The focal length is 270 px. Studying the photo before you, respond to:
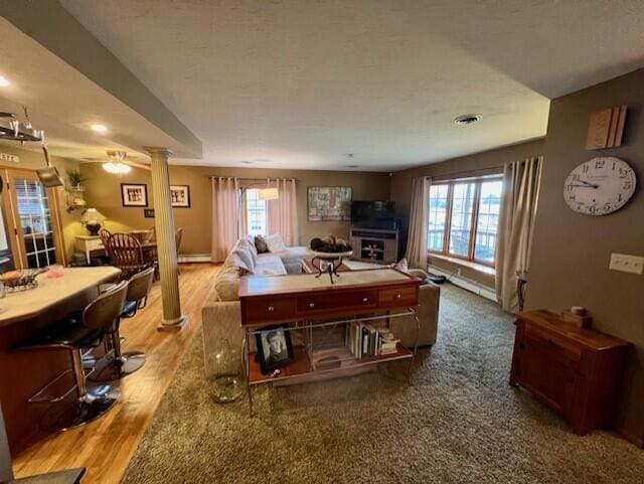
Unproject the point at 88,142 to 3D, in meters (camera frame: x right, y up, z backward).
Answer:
(-2.98, 1.27, -3.42)

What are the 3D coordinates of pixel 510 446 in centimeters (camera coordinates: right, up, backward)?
(117, -127, -167)

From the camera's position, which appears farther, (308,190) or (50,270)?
(308,190)

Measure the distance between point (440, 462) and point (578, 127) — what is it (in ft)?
7.90

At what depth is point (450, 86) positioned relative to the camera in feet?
6.17

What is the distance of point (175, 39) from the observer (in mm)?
1348

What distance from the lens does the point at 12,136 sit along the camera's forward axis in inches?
67.2

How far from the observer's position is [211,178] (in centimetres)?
621

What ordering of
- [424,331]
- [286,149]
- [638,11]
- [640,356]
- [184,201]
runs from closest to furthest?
[638,11] → [640,356] → [424,331] → [286,149] → [184,201]

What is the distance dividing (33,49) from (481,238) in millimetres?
5203

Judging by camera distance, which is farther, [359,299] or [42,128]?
[42,128]

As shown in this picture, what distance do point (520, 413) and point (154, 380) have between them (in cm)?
288

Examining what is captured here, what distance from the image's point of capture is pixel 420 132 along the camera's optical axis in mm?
3084

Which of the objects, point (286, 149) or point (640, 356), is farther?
point (286, 149)

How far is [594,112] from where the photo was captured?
1.80m

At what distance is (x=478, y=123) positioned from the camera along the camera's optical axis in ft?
8.96

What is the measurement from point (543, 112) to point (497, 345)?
2.30 meters

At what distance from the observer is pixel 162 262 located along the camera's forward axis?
3.12 metres

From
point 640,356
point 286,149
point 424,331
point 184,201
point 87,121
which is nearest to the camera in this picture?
point 640,356

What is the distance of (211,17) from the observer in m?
1.18

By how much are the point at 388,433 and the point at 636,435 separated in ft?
5.00

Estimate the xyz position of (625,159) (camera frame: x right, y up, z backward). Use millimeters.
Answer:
(1875, 510, -1661)

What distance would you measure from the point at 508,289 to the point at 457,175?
2111 millimetres
